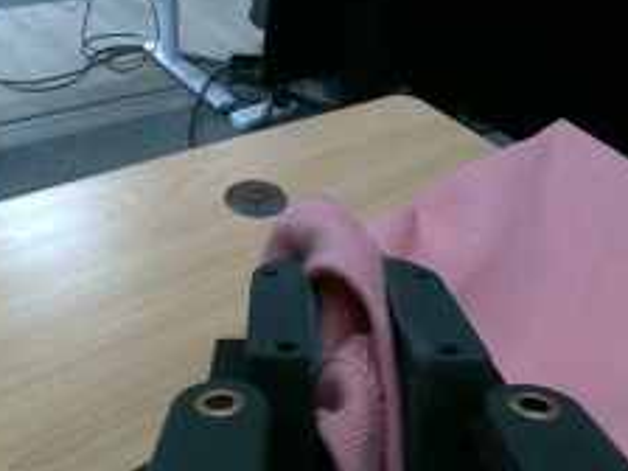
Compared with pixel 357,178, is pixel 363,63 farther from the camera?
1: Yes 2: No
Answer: 1: Yes
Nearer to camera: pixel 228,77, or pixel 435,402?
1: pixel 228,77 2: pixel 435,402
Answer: 2: pixel 435,402
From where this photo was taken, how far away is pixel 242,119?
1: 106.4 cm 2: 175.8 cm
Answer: 2: 175.8 cm
